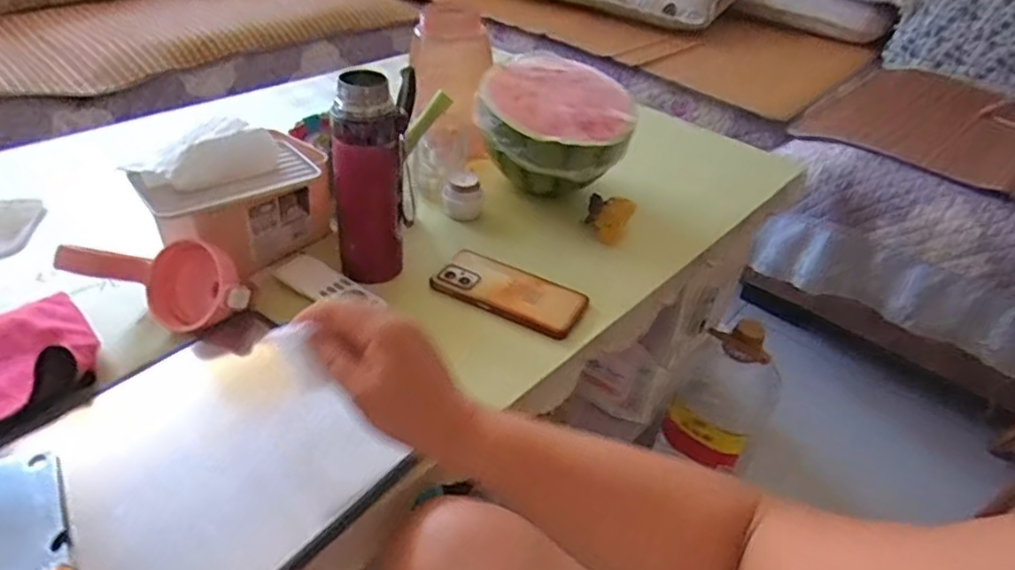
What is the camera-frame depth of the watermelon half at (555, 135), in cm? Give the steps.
Edges: (473, 119), (637, 119)
Actual size across the line of sight ≈ 21.5 cm
Size in pixels = 637 - 473 = 164 px
Focal length ≈ 630 px
Depth = focal length · actual size / size in pixels = 630 · 21.5 / 164 = 82.6 cm
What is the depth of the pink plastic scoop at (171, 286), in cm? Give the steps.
Edges: (56, 268), (231, 260)
Actual size across the line of sight ≈ 16.6 cm
Size in pixels = √((231 - 56)² + (268 - 260)²) = 175 px
Depth = focal length · actual size / size in pixels = 630 · 16.6 / 175 = 59.8 cm
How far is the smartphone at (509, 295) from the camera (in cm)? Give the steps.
Edges: (442, 266), (579, 321)
Actual size across the line of sight ≈ 16.0 cm
Size in pixels = √((579 - 442)² + (321 - 266)²) = 148 px
Depth = focal length · actual size / size in pixels = 630 · 16.0 / 148 = 68.1 cm
